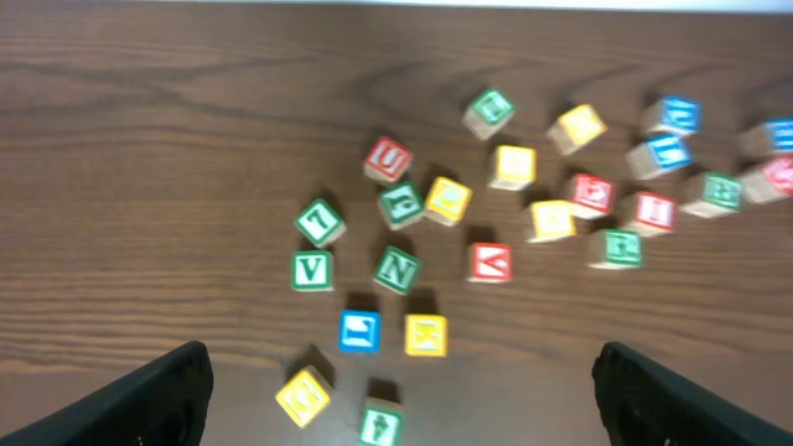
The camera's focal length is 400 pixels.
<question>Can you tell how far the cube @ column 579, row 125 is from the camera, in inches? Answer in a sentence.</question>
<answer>The cube @ column 579, row 125 has a depth from the camera of 14.2 inches.</answer>
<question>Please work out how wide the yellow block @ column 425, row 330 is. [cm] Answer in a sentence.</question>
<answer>To fit around the yellow block @ column 425, row 330, the fingers should spread 3.1 centimetres.</answer>
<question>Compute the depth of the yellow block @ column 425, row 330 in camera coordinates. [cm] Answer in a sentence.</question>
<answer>Seen from the camera, the yellow block @ column 425, row 330 lies at a depth of 31.6 centimetres.</answer>
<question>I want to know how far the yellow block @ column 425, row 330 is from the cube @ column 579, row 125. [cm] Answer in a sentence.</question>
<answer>As the crow flies, the yellow block @ column 425, row 330 to the cube @ column 579, row 125 is 22.7 centimetres.</answer>
